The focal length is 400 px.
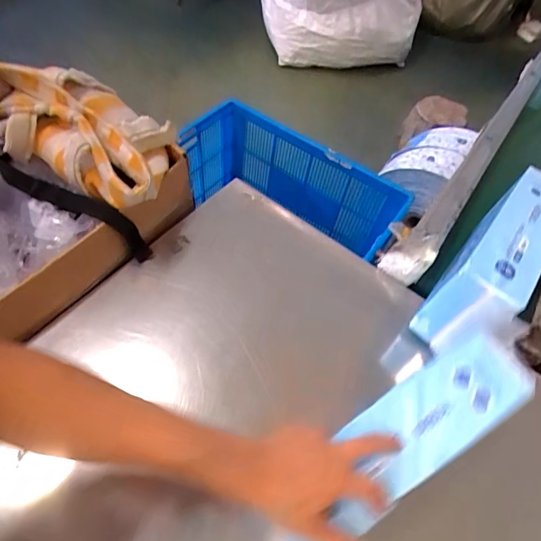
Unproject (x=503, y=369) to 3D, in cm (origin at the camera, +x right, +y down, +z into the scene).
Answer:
(27.8, 11.9, 48.1)

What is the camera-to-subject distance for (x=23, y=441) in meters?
0.297

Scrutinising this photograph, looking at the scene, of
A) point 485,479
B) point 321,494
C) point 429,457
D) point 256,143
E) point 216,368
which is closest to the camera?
point 321,494

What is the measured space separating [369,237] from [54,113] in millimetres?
1153

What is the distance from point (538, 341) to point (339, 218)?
3.067 feet

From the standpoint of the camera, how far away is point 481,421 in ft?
1.472

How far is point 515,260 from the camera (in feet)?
1.907

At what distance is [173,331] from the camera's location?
0.634 meters

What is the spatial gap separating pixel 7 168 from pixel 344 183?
1.031 meters

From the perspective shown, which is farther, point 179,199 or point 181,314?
point 179,199

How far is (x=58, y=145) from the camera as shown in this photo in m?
0.646

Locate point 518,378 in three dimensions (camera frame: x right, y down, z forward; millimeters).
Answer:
(293, 129, 476)

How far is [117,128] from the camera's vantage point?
0.644 m

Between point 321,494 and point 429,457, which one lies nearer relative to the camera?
point 321,494

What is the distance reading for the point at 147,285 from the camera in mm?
676

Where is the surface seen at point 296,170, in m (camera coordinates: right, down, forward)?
(0.096, -0.368, 1.488)

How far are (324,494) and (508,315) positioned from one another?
336 millimetres

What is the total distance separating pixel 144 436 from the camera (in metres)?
0.325

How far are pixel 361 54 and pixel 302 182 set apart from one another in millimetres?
1197

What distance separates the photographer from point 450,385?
0.465m

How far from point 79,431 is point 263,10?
239.1 cm

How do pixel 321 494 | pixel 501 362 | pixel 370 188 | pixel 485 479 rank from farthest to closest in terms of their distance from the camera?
1. pixel 370 188
2. pixel 485 479
3. pixel 501 362
4. pixel 321 494
